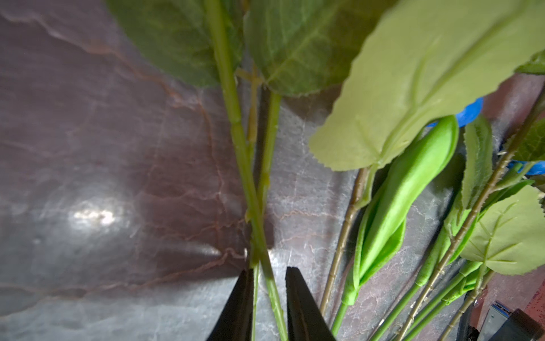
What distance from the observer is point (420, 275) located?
17.3 centimetres

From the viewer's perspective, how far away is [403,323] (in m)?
0.202

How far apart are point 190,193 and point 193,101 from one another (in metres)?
0.034

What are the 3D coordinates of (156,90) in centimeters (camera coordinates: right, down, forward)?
(-3.8, -2.5, 6.4)

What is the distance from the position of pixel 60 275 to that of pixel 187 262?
0.042 metres

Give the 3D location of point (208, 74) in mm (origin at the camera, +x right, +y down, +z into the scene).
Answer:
(-21, -30, 65)

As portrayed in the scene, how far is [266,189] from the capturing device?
9.1 cm

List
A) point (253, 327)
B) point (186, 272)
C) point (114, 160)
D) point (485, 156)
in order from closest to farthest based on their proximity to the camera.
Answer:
point (114, 160)
point (186, 272)
point (253, 327)
point (485, 156)

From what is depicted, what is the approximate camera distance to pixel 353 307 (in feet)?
0.505

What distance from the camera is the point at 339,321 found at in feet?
0.482

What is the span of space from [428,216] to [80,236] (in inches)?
8.66

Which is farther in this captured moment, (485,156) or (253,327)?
(485,156)

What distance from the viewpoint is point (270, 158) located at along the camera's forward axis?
0.283ft

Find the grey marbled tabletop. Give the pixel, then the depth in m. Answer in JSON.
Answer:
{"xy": [88, 148], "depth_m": 0.062}

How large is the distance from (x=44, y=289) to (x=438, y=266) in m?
0.248

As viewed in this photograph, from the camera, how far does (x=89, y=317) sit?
0.076 m

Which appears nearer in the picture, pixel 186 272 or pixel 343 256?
pixel 186 272

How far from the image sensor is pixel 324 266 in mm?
125
